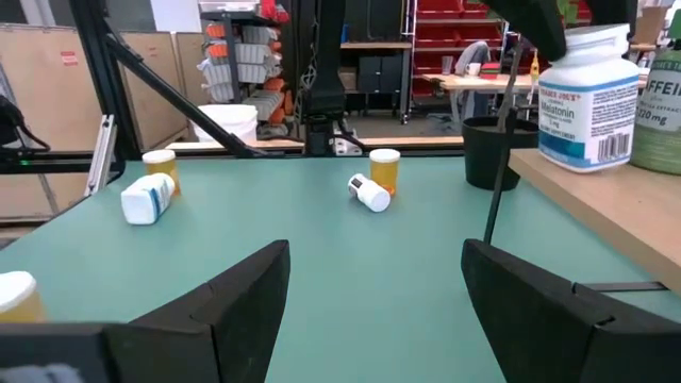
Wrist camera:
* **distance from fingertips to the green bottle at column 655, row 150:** 22.3cm
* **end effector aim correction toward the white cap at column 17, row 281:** 24.9cm to the left, 9.3cm down
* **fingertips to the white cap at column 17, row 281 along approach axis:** 11.5cm
